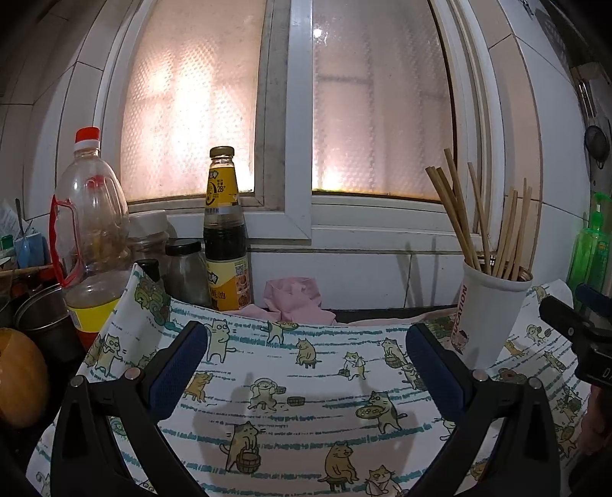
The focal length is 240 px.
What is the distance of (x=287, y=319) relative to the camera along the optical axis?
300 millimetres

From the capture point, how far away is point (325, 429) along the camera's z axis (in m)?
0.16

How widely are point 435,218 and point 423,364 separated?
15.30 inches

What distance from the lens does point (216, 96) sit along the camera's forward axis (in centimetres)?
31.7

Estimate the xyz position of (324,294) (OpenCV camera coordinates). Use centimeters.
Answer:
(3.1, 6.0, 36.0)

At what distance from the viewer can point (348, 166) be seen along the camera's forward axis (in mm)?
404

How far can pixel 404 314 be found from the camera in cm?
34.5

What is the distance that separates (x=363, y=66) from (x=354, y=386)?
0.52m

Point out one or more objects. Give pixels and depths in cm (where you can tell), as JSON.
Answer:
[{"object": "pink rag", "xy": [298, 300], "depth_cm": 31.3}, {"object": "bare cloth", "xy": [306, 421], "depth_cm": 16.7}, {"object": "dark sauce bottle", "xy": [226, 237], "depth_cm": 28.4}, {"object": "oil bottle", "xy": [88, 237]}]

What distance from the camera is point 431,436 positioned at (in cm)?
13.2

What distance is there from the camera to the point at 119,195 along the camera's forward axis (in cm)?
18.8

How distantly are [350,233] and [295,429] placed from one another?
10.80 inches

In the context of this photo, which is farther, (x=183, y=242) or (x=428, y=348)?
(x=183, y=242)

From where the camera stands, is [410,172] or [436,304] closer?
[436,304]

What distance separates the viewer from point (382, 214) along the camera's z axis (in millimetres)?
398

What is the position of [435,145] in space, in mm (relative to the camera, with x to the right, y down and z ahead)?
(263, -221, 380)

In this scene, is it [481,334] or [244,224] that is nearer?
[481,334]

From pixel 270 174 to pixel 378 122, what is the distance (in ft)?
0.76
